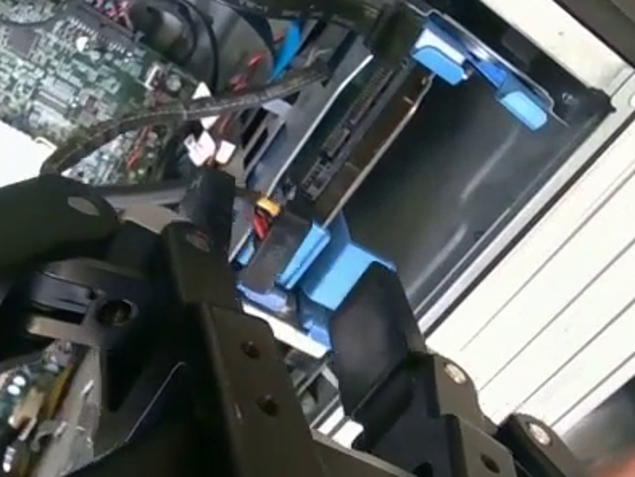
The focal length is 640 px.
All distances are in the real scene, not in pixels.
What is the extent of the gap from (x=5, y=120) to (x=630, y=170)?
14.06 inches

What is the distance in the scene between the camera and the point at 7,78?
1.020 feet

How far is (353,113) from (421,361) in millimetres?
103

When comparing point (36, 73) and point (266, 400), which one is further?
point (36, 73)

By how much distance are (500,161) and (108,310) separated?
0.17 metres

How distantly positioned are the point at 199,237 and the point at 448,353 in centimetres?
36.7

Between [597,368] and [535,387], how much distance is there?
0.154ft

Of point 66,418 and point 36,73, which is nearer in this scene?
point 36,73

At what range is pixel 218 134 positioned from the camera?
28.2cm

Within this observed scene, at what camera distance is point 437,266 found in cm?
24.0

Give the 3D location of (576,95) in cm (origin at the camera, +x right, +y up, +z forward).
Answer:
(7.8, 4.3, 20.1)

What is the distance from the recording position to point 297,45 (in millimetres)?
240

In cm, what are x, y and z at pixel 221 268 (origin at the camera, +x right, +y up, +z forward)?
(-1.7, -0.5, 11.0)

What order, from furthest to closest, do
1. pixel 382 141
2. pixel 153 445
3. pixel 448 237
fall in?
pixel 448 237 → pixel 382 141 → pixel 153 445

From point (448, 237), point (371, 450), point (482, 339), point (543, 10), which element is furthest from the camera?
point (482, 339)

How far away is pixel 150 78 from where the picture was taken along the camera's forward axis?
1.042 ft

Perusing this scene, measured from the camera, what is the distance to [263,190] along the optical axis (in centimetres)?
22.4

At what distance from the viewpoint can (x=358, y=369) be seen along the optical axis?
14.4 cm

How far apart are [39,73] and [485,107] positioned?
0.21 metres

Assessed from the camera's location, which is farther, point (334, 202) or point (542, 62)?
point (334, 202)

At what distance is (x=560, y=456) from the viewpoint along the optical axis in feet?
0.37

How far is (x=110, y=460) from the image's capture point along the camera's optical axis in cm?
7.1

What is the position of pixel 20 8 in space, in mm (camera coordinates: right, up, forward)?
(-141, 109, 297)
